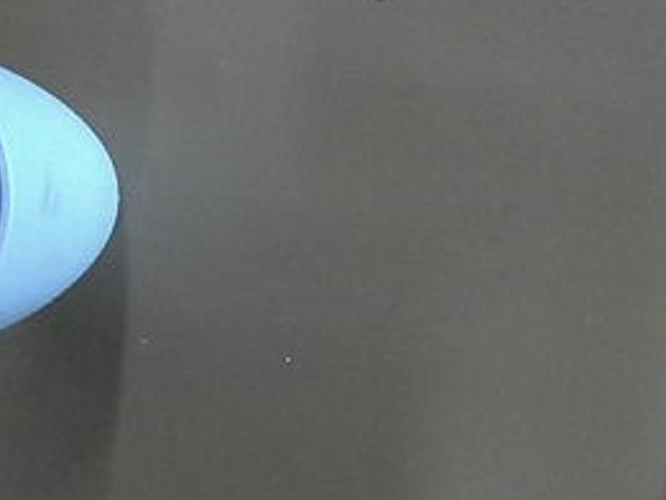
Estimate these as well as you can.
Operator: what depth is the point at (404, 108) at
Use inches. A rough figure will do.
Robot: 14
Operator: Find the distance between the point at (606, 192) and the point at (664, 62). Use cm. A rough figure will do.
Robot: 4
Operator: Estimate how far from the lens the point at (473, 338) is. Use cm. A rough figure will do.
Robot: 35
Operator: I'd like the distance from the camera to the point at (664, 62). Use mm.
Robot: 340
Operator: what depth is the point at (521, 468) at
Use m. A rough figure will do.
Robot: 0.35
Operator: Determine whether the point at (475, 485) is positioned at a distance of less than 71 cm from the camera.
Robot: Yes.
